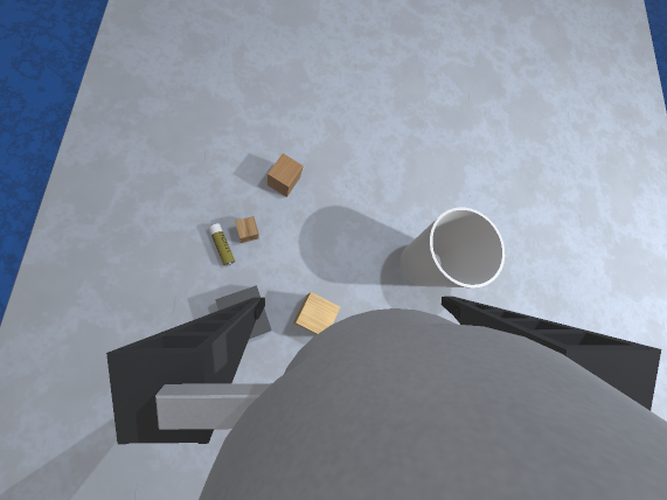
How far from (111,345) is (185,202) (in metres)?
0.178

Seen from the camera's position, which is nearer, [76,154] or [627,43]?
[76,154]

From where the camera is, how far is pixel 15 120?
111.8cm

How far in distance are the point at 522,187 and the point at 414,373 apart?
557mm

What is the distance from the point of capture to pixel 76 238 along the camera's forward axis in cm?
34.9

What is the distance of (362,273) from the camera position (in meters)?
0.413

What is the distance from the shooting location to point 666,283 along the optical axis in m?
0.519

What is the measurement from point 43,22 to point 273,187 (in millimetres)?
1585

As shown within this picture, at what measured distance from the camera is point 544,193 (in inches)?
19.99

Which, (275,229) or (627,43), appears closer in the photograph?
(275,229)

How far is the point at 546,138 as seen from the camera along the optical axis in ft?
1.753

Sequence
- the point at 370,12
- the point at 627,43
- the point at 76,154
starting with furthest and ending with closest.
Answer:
1. the point at 627,43
2. the point at 370,12
3. the point at 76,154

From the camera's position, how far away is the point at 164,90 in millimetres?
411

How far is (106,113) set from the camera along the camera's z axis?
0.388 m

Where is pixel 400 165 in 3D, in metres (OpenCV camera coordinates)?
(0.096, -0.123, 0.463)

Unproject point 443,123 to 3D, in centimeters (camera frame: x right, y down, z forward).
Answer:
(16.9, -19.6, 49.7)

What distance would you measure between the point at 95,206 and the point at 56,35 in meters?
1.438
